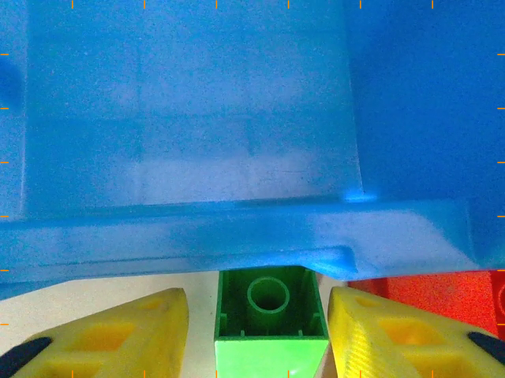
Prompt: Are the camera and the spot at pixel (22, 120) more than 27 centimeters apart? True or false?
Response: false

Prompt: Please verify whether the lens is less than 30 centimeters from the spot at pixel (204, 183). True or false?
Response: true

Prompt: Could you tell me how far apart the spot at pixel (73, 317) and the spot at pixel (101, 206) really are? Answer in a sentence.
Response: As the crow flies, the spot at pixel (73, 317) to the spot at pixel (101, 206) is 4.1 centimeters.

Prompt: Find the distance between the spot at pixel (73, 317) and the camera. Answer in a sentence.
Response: The camera is separated from the spot at pixel (73, 317) by 10.9 centimeters.

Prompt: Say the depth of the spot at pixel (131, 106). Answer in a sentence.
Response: The spot at pixel (131, 106) is at a depth of 11.8 centimeters.

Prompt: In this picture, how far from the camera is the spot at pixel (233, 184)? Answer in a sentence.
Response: The spot at pixel (233, 184) has a depth from the camera of 11.6 centimeters.

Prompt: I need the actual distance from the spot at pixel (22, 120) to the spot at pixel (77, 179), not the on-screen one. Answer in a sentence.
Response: Taking depth into account, the spot at pixel (22, 120) and the spot at pixel (77, 179) are 3.0 centimeters apart.

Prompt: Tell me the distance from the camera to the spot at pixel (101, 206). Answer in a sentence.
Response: The spot at pixel (101, 206) sits 11.3 centimeters from the camera.

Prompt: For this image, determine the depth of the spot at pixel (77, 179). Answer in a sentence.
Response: Looking through the camera, the spot at pixel (77, 179) is about 11.4 centimeters away.

